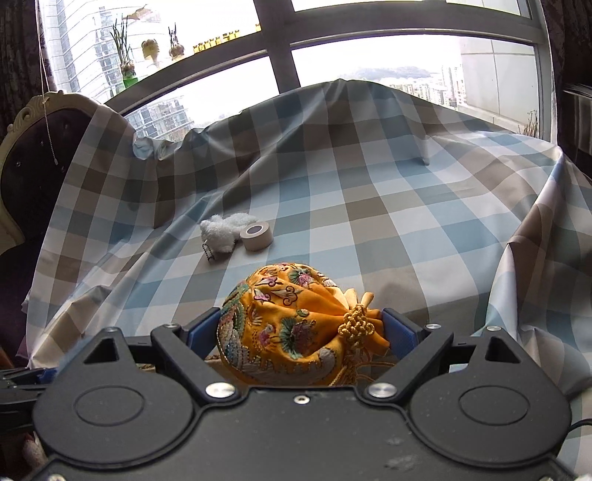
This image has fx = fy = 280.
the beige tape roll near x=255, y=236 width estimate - 4.6 centimeters
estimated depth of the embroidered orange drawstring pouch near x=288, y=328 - 11.7 centimeters
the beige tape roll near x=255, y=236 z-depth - 40.5 centimeters
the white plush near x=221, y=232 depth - 41.1 centimeters
